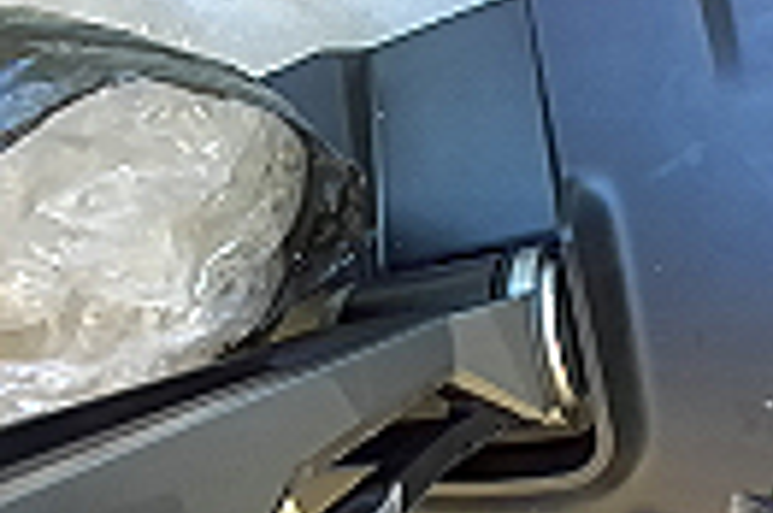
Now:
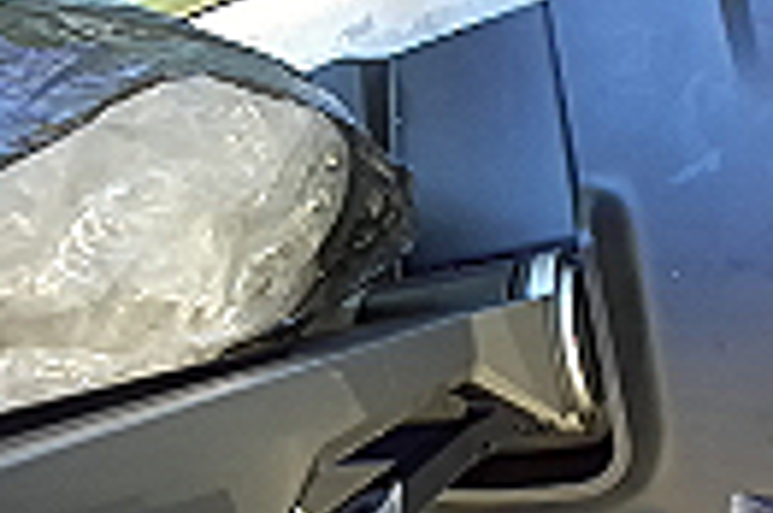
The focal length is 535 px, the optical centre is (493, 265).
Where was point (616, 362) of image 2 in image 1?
[599, 356]
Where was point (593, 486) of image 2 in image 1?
[575, 479]
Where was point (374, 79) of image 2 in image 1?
[355, 73]
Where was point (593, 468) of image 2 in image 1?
[575, 461]
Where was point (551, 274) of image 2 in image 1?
[533, 270]
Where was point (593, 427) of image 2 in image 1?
[575, 421]
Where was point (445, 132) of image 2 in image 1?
[427, 132]
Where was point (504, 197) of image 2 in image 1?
[487, 197]
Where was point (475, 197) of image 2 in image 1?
[458, 197]
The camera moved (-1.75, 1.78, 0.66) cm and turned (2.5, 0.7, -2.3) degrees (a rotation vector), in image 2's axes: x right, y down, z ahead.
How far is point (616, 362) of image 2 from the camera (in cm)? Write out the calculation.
Same point in image 1: (599, 356)
Lens distortion: small
With the camera's turn undone = (599, 356) rotated by (-2.5, -0.7, 2.3) degrees = (589, 384)
Shift in x = 589 - 616 = -27 px
Pixels from centre = 589 - 493 = 96 px
Depth = (focal length * move right - pixels from centre * move ahead) / shift = (535 * (-1.75) - 96 * 0.66) / (-27) = (-936.25 - 63.36) / (-27) = -999.61 / (-27) = 37.0 cm
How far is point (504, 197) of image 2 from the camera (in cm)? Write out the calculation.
Same point in image 1: (487, 197)
Lens distortion: small
With the camera's turn undone = (487, 197) rotated by (-2.5, -0.7, 2.3) degrees = (483, 220)
Shift in y = 220 - 197 = 23 px
Pixels from centre = 220 - 265 = -45 px
Depth = (focal length * move down - pixels from centre * move ahead) / shift = (535 * 1.78 - (-45) * 0.66) / 23 = (952.3 - (-29.7)) / 23 = 982 / 23 = 42.7 cm
